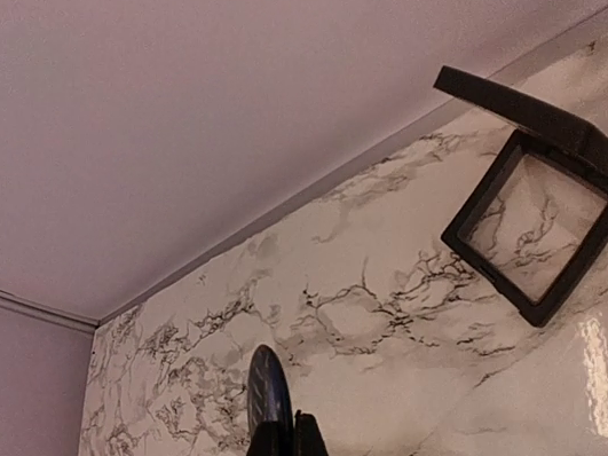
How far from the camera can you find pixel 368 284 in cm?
23.2

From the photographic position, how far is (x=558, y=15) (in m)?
0.18

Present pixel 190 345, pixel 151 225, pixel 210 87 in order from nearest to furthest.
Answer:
pixel 210 87, pixel 190 345, pixel 151 225

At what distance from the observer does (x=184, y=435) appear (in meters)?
0.33

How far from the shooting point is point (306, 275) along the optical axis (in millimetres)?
277

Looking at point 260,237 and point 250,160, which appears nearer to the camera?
point 250,160

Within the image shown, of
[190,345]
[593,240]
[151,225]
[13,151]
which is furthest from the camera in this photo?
[151,225]

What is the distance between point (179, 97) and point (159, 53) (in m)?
0.04

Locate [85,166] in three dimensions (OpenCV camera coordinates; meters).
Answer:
(-0.193, -0.056, 0.311)

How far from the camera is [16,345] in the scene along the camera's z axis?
0.65 meters

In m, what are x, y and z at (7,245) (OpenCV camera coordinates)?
(-0.429, 0.024, 0.460)

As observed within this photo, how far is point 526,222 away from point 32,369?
88.8cm

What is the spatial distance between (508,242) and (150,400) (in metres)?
0.41

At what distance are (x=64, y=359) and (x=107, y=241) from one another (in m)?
0.48

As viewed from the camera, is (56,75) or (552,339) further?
(56,75)

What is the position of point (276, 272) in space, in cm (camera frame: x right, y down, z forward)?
(-2.1, 3.4, 30.6)

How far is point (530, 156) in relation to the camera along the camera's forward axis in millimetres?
173

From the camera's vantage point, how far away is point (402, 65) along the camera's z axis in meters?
0.23

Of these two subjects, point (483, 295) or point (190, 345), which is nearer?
point (483, 295)

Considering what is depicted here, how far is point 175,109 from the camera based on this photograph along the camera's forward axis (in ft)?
0.85

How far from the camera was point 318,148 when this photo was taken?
0.29 meters

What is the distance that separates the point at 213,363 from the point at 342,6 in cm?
29.6

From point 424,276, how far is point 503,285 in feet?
0.17
